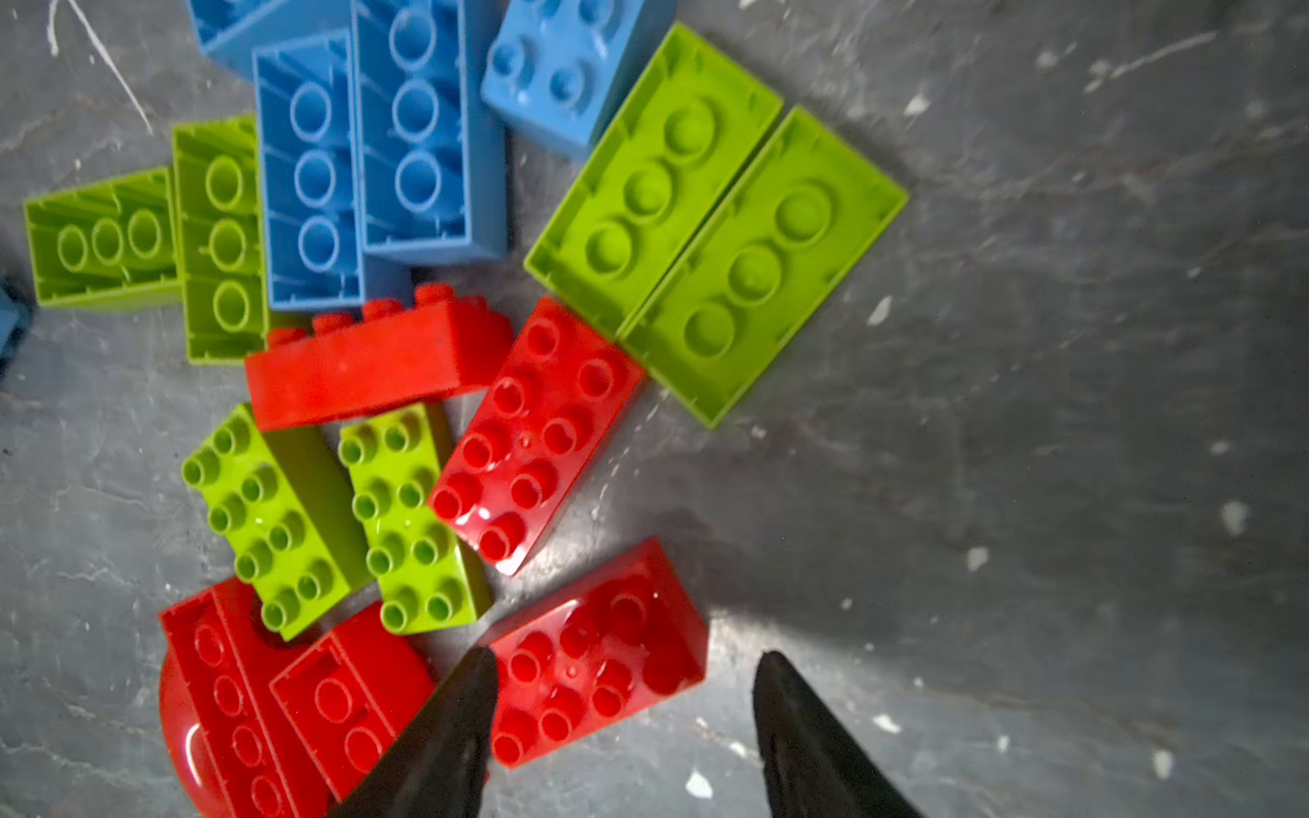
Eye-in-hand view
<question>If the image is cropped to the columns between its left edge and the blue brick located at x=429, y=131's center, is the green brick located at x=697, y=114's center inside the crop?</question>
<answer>no</answer>
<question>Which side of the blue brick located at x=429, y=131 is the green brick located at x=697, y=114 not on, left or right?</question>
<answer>left</answer>
